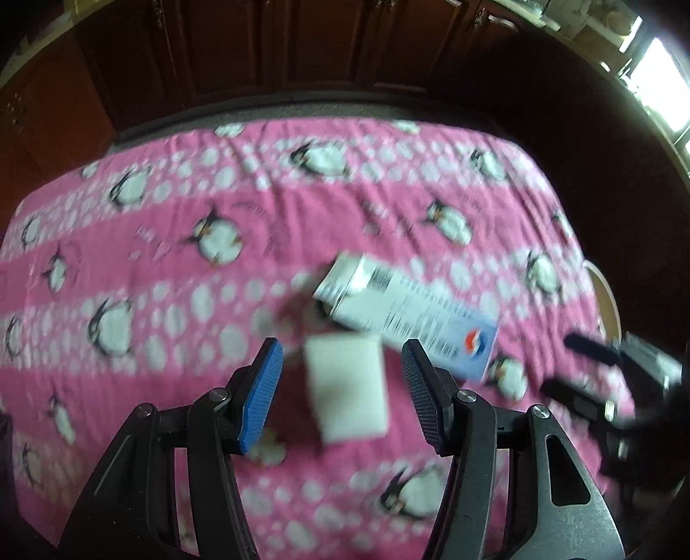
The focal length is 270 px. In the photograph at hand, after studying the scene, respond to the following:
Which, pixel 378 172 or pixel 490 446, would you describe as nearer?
pixel 490 446

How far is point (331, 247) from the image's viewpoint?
19.0 centimetres

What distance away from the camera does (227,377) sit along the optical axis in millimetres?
150

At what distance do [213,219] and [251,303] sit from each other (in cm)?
7.6

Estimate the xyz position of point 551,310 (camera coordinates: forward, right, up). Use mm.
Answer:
(196, 201, -27)

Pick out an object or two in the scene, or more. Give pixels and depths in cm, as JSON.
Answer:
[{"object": "blue-and-white carton", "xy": [405, 310], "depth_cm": 16.0}, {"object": "pink penguin cloth", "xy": [172, 215], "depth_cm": 18.2}, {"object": "white foam block", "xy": [347, 390], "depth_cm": 12.7}]

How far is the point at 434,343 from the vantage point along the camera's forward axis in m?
0.155

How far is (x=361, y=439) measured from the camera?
14.8cm

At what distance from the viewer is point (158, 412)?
6.4 cm

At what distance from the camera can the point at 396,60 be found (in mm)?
838

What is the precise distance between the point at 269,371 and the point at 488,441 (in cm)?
8.3

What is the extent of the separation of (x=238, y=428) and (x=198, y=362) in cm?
10.6

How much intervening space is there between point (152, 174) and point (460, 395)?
0.939 ft

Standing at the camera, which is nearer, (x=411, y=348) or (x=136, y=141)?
(x=411, y=348)

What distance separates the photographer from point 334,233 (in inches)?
7.65

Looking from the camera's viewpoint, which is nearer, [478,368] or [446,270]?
[478,368]

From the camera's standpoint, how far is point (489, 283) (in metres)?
0.198

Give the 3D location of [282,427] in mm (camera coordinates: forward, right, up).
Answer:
(144, -37, -90)
